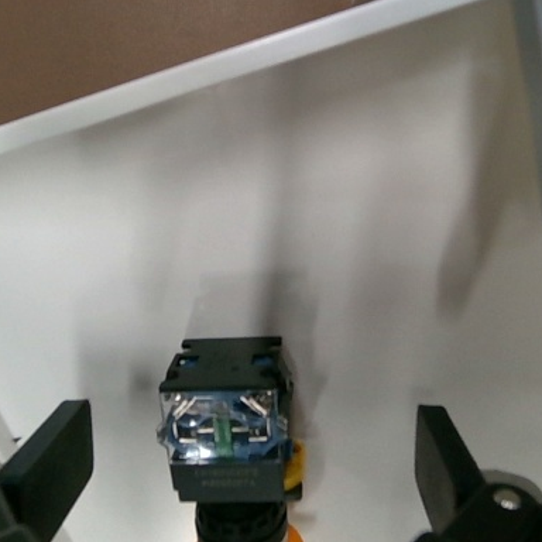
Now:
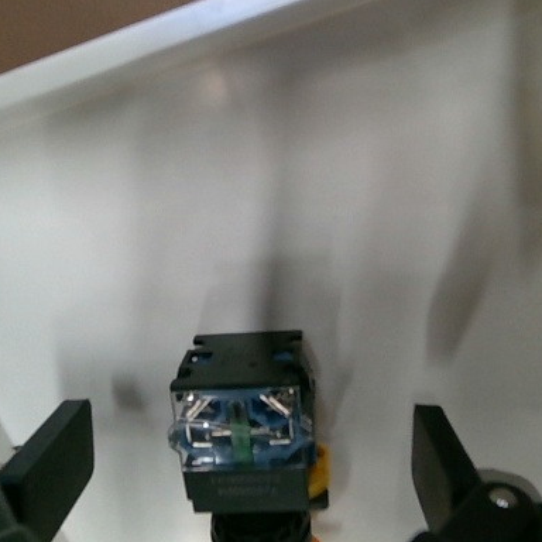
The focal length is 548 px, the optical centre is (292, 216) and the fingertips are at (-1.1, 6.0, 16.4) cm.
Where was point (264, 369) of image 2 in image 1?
[245, 372]
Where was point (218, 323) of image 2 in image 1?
[204, 329]
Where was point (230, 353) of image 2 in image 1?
[215, 357]
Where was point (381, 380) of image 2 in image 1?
[355, 383]
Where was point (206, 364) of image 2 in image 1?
[193, 367]
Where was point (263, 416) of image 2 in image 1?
[243, 416]
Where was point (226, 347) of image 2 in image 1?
[211, 352]
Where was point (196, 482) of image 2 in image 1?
[182, 474]
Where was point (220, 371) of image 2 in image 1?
[205, 374]
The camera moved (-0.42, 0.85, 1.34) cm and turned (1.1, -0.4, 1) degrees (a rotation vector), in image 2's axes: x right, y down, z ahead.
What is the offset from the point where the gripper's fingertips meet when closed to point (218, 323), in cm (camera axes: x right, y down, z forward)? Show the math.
In image 1: (204, 329)
Lens distortion: small
Corrected for the turn = (204, 329) rotated by (-1.1, 0.4, -1) degrees = (210, 341)
Shift in y = 341 - 323 = 18 px
Pixels from centre = 341 - 216 = 125 px
Depth = (focal length · move down - pixels from centre · move ahead) / shift = (548 · 0.85 - 125 · 1.34) / 18 = (465.8 - 167.5) / 18 = 298.3 / 18 = 16.6 cm
Right of the camera = (x - centre x) · depth / focal length = (218 - 292) · 16.6 / 548 = -2.2 cm
Down from the camera = (y - centre y) · depth / focal length = (323 - 216) · 16.6 / 548 = 3.2 cm
Offset = (right, down, depth) - fingertips = (-2.2, 3.2, 16.6) - (-1.1, 6.0, 16.4) = (-1.1, -2.8, 0.2) cm
Between the fingers? no
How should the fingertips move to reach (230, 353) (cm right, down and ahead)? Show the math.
In image 1: (215, 357)
Lens distortion: small
Corrected for the turn = (215, 357) rotated by (-1.1, 0.4, -1) degrees = (221, 369)
Shift in y = 369 - 353 = 16 px
Pixels from centre = 369 - 216 = 153 px
Depth = (focal length · move down - pixels from centre · move ahead) / shift = (548 · 0.85 - 153 · 1.34) / 16 = (465.8 - 205.02) / 16 = 260.78 / 16 = 16.3 cm
Right of the camera = (x - centre x) · depth / focal length = (230 - 292) · 16.3 / 548 = -1.8 cm
Down from the camera = (y - centre y) · depth / focal length = (353 - 216) · 16.3 / 548 = 4.1 cm
Offset = (right, down, depth) - fingertips = (-1.8, 4.1, 16.3) - (-1.1, 6.0, 16.4) = (-0.7, -1.9, -0.1) cm
Between the fingers? no
